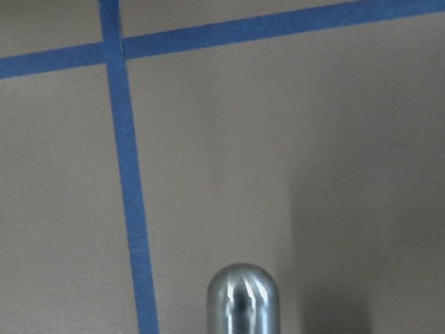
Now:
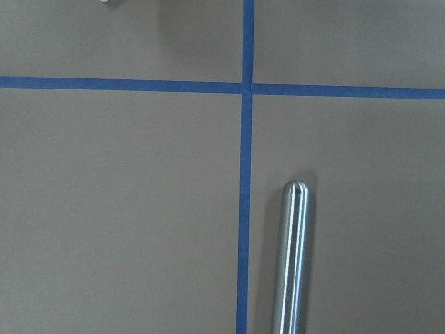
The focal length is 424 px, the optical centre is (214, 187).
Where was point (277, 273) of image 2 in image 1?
out of view
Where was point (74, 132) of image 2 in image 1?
out of view
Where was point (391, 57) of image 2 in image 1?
out of view
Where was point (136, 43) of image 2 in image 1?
out of view
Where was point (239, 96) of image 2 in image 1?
[102, 67]
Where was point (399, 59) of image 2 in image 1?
out of view
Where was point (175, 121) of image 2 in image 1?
[2, 132]
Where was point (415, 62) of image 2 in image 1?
out of view
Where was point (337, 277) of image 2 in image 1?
out of view
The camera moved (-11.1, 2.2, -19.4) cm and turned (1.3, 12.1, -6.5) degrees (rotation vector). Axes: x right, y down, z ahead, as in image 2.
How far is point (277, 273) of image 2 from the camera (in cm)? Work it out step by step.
In image 1: out of view, so can't triangulate
Estimated depth ≈ 38.0 cm
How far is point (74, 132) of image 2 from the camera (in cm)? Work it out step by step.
In image 1: out of view, so can't triangulate
Estimated depth ≈ 37.9 cm
